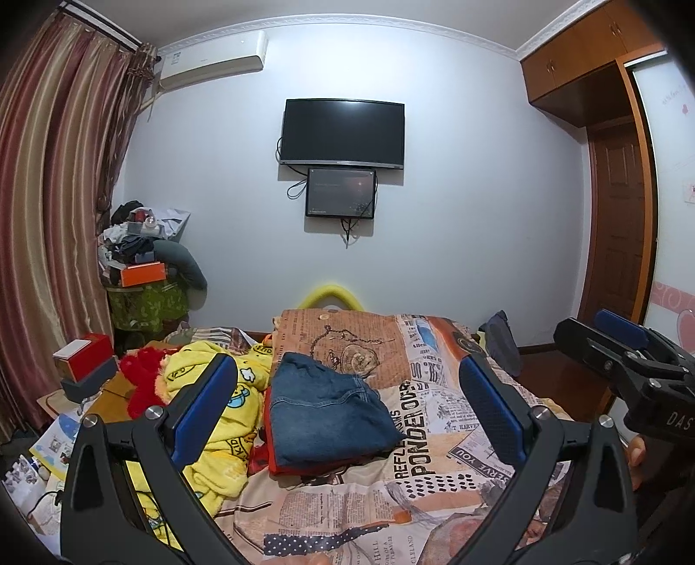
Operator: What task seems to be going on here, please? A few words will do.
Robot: Folding and stacking clothes
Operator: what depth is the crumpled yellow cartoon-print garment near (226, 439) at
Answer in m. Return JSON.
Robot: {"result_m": 0.40}
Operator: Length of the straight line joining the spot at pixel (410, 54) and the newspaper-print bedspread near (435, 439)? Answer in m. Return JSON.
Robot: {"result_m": 2.11}
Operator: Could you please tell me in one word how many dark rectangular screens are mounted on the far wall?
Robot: Two
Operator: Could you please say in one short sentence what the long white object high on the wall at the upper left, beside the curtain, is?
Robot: It is a wall-mounted air conditioner.
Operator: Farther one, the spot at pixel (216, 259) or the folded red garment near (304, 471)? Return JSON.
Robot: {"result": "spot at pixel (216, 259)"}
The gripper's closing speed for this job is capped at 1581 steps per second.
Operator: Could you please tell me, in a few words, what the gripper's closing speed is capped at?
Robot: 1581 steps per second
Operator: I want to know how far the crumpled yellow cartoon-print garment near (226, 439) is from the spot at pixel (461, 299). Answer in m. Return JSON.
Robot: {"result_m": 1.66}
